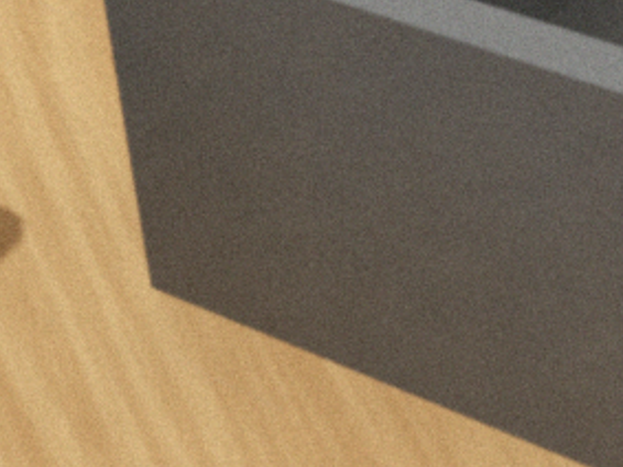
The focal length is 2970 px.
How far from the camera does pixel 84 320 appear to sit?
53.0cm

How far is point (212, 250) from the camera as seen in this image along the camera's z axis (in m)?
0.518

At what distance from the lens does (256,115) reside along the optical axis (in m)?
0.491

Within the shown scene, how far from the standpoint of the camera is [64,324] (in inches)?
20.85

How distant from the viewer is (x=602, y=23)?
590 mm
